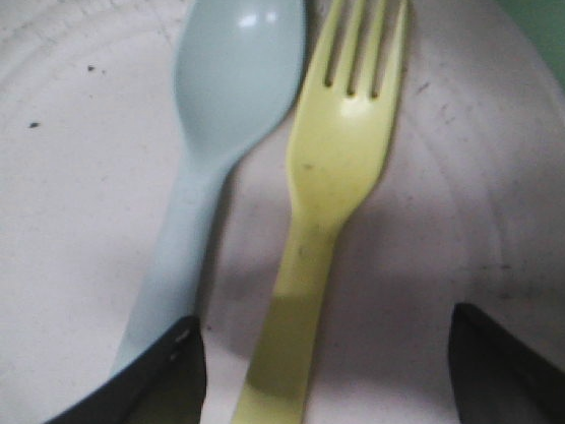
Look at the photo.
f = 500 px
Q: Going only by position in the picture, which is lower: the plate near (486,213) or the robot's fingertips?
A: The robot's fingertips
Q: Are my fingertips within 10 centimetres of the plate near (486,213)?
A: Yes
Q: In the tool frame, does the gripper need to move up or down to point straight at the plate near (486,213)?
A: up
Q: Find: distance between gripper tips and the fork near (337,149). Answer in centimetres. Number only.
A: 4.8
